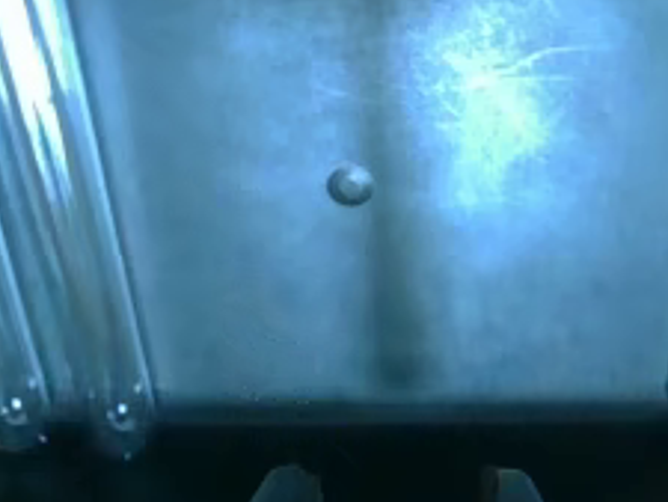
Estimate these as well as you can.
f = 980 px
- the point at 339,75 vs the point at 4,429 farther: the point at 4,429
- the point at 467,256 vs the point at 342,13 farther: the point at 467,256
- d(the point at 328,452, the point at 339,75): 3.1 inches
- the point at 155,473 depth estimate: 7.8 inches
